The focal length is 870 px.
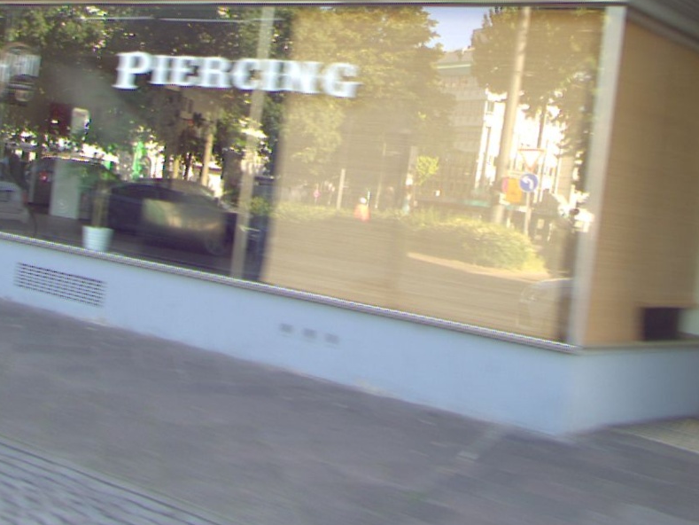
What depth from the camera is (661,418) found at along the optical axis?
6.75m

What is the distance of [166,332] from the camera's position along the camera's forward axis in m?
7.37

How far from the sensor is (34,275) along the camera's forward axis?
810 cm

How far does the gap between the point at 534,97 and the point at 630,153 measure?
0.79m

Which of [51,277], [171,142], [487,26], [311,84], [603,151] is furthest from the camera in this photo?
[171,142]

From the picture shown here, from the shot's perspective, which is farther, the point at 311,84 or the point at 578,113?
the point at 311,84

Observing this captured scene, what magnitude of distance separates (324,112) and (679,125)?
266 centimetres

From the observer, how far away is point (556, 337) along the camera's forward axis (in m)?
5.93

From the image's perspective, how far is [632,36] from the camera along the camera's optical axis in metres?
6.05

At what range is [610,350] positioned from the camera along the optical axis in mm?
6007

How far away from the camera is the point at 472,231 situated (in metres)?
6.14

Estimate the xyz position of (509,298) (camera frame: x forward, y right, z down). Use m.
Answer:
(6.03, 1.08, 0.23)

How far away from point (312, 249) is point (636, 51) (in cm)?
272

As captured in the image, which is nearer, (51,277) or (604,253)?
(604,253)

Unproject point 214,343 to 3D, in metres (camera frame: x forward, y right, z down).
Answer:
(7.12, -1.10, 0.63)

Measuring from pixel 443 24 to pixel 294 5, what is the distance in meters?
1.19

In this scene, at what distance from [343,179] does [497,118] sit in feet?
4.23

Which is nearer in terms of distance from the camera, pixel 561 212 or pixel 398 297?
pixel 561 212

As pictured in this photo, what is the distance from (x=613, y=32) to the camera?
18.5 ft

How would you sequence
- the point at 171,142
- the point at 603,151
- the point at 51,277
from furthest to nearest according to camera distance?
the point at 171,142, the point at 51,277, the point at 603,151

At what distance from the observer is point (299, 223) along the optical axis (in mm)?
6913

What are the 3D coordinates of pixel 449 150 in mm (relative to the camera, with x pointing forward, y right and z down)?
(6217, 703, -765)

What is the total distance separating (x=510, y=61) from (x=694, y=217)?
2.09m
